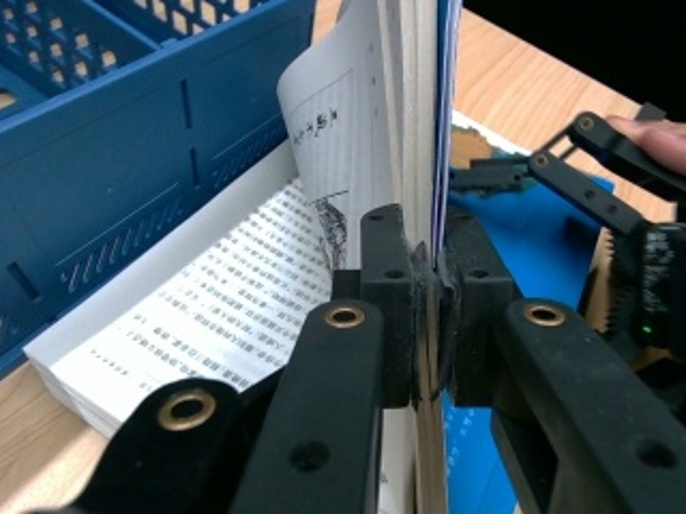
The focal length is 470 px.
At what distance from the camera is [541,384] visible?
6.2cm

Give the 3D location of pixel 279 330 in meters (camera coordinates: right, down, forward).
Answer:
(-0.028, 0.033, 0.214)

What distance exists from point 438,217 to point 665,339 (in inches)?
5.07

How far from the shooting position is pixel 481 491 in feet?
0.548

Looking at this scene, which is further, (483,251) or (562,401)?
(483,251)

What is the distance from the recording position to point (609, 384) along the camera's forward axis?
5.8 centimetres

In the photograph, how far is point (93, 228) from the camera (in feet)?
0.632

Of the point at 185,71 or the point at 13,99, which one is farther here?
the point at 13,99

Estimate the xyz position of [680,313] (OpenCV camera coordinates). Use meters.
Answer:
(0.124, 0.021, 0.160)

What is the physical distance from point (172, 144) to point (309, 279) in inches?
3.36

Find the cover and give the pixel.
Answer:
(444,138)

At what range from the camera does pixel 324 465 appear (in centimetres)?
5.1

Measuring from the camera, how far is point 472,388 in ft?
0.286

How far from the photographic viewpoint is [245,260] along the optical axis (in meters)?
0.231

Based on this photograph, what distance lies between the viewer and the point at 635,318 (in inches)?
6.97

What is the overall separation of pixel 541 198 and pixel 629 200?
0.108 metres

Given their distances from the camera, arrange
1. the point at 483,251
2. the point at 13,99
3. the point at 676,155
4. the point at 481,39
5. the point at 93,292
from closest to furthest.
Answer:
the point at 483,251
the point at 676,155
the point at 93,292
the point at 13,99
the point at 481,39
